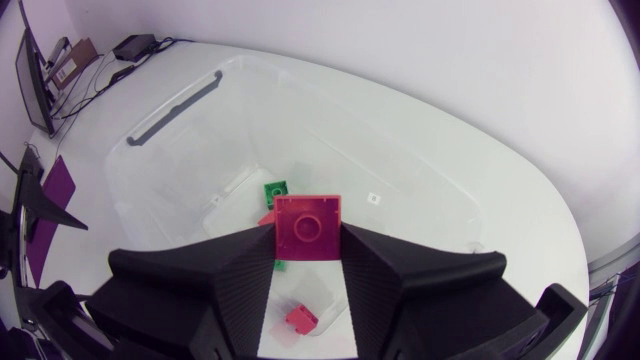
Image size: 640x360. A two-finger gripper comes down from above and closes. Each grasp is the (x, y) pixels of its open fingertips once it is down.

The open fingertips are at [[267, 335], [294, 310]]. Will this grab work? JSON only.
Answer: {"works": false, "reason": "finger_hits_object"}

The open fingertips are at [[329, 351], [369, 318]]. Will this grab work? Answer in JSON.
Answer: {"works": false, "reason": "misses"}

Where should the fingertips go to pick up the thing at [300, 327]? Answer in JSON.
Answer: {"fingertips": [[287, 330], [317, 305]]}

